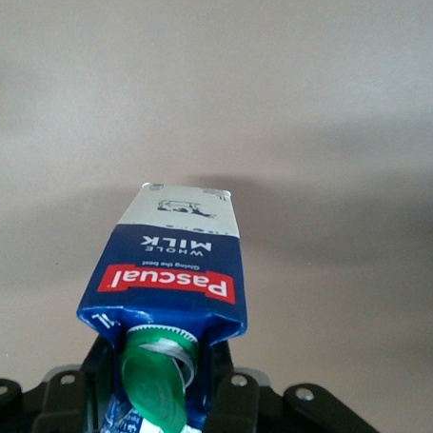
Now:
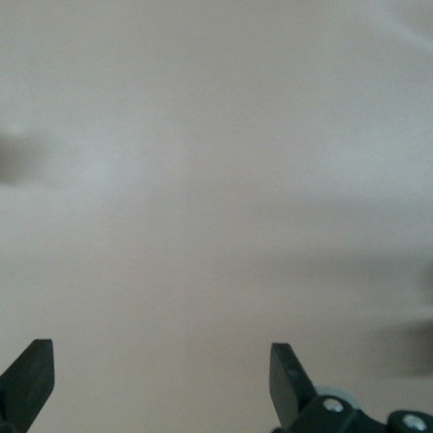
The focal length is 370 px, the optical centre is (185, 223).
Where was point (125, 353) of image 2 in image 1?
hidden
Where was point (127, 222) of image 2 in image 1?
[118, 173]
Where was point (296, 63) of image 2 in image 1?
out of view
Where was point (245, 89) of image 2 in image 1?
out of view
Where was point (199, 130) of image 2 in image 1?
[209, 30]
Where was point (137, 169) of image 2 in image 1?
[125, 97]
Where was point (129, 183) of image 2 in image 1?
[116, 117]
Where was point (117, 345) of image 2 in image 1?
hidden
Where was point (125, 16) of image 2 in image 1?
out of view
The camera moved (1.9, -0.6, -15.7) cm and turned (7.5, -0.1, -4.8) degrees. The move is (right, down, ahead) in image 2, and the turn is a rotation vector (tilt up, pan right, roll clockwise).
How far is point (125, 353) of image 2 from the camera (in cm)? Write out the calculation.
In image 1: hidden, so can't triangulate
Depth: about 61.2 cm
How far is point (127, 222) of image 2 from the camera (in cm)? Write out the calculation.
In image 1: (118, 173)
Lens distortion: small
Corrected for the turn = (118, 173) rotated by (-7.5, 0.1, 4.8) degrees = (122, 216)
Parallax in y = 216 - 222 = -6 px, too small to triangulate
Depth: about 58.7 cm
